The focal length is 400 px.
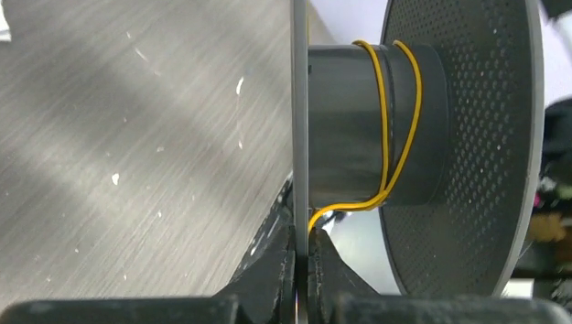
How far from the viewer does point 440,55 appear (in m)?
0.163

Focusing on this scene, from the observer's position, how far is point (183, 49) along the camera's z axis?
0.530 metres

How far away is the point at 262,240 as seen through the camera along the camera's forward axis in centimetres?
56.5

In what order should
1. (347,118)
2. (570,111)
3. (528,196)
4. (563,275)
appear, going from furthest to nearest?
1. (563,275)
2. (570,111)
3. (347,118)
4. (528,196)

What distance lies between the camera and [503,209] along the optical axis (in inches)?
4.71

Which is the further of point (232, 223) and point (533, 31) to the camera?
point (232, 223)

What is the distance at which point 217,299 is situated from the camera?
0.113ft

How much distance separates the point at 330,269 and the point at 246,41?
57.1 centimetres

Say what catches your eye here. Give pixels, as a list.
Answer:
- thin yellow-orange cable (385, 118)

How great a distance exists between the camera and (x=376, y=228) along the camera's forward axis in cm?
78.9

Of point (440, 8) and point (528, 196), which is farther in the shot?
point (440, 8)

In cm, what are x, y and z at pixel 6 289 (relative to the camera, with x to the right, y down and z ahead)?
(-24.1, 11.1, 34.6)

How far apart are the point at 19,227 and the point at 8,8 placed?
8.14 inches

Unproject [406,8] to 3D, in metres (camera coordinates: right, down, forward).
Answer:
(0.059, -0.075, 0.194)

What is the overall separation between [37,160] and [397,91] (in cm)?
35.9

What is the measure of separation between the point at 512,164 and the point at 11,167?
1.326 feet

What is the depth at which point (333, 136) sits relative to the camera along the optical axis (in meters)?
0.159

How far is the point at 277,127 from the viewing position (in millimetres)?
633
